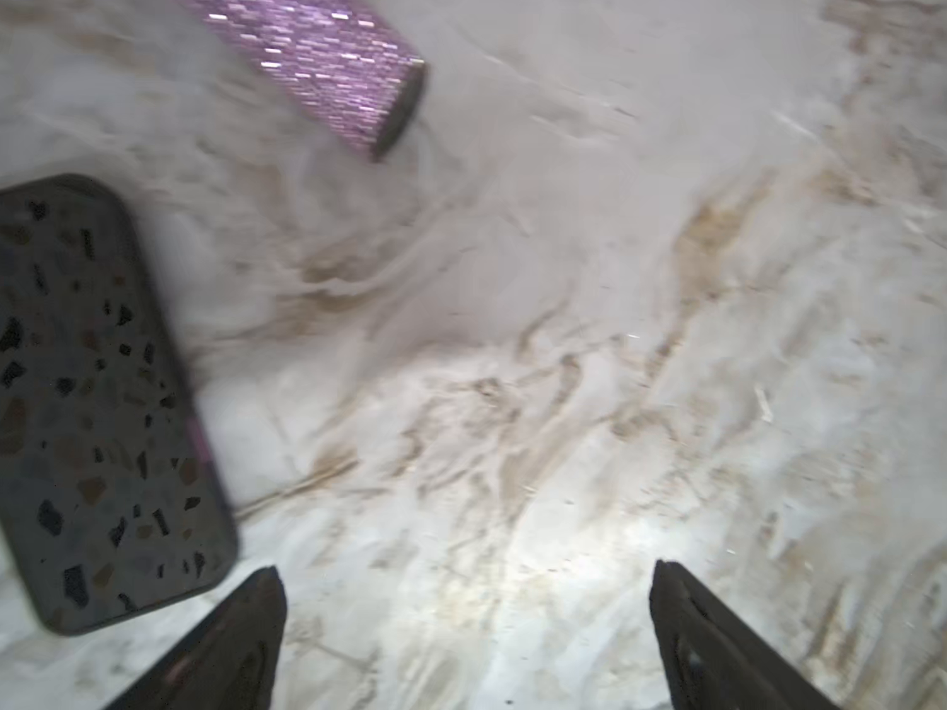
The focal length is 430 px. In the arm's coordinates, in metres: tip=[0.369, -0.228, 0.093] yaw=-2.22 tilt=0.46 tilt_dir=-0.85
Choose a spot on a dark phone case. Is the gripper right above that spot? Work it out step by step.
Dark phone case: pixel (26, 277)
Spot straight below the gripper: (445, 477)
Error right in the picture ≈ -0.150 m
Error up in the picture ≈ 0.075 m
Picture right, in the arm's axes = (cos(yaw), sin(yaw)) = (cos(-2.22), sin(-2.22)) = (-0.605, -0.797)
Picture up, in the arm's axes = (-sin(yaw), cos(yaw)) = (0.797, -0.605)
Move = error right × picture right + error up × picture up = -0.150 × (-0.605, -0.797) + 0.075 × (0.797, -0.605) = (0.151, 0.074) m
Goal = tip + move = (0.369, -0.228) + (0.151, 0.074) = (0.520, -0.154) m
Length of the move = √(0.151² + 0.074²) = 0.168 m
Lined up (within 0.02 m)? 0.168 ≥ 0.02, so no
